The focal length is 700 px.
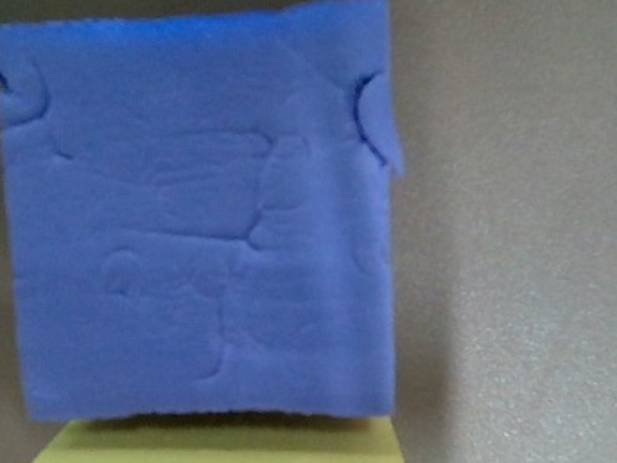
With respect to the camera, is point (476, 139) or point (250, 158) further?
point (476, 139)

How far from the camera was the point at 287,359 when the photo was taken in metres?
0.104

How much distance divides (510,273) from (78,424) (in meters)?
0.097

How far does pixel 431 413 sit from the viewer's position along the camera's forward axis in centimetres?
15.8

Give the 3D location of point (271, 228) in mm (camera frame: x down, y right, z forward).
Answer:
(0, -6, 104)

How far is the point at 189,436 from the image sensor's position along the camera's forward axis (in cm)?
11.1

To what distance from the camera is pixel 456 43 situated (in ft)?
0.513

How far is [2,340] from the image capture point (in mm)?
166

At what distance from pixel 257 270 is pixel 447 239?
66mm

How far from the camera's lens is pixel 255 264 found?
0.104 meters

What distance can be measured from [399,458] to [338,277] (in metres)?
0.029

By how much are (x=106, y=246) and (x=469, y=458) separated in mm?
99

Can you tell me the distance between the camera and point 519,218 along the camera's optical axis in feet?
0.512

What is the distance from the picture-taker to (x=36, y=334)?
10.7cm

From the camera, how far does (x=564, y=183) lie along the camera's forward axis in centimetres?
15.5

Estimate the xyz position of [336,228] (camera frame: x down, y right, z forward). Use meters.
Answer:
(0.000, 0.004, 0.103)

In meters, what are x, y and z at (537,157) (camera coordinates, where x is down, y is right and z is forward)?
(-0.016, 0.050, 0.155)

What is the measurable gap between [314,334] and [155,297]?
0.99 inches

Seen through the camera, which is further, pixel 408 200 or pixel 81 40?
pixel 408 200

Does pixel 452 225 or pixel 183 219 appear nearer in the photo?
pixel 183 219

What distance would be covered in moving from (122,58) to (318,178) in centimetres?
3.5
